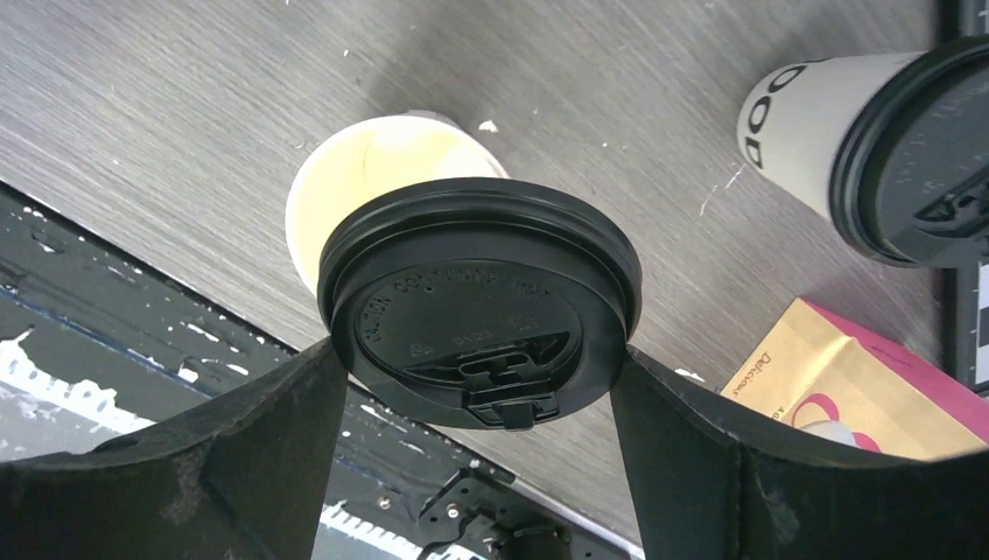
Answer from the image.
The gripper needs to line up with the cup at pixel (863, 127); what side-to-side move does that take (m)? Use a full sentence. Laterally, the cup at pixel (863, 127) lies away from the gripper tips by 0.144 meters right.
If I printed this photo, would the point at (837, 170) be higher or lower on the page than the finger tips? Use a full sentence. The point at (837, 170) is higher in the photo.
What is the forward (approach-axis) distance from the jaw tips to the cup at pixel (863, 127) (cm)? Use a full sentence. Along where the gripper points, the separation between its tips and the cup at pixel (863, 127) is 8.4 centimeters.
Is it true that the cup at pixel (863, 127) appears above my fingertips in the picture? Yes.
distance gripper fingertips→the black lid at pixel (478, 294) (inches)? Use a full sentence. Right now, the black lid at pixel (478, 294) is 1.4 inches from the gripper tips.
